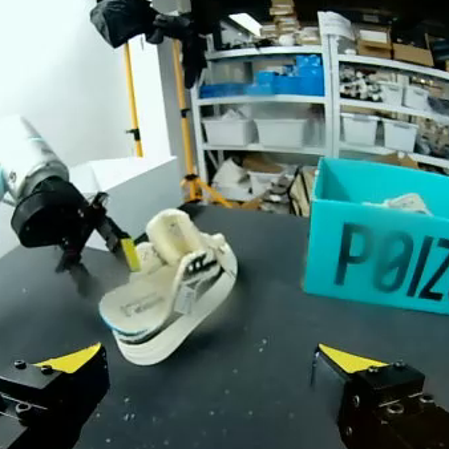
If a robot mixed up left and right and fetched what it thought was the right one of the shoe and the teal shoebox in this image, which would it bring, the teal shoebox or the shoe?
the shoe
If x-coordinates increased from the right edge toward the left edge, would the shoe have a higher x-coordinate than the teal shoebox?
yes
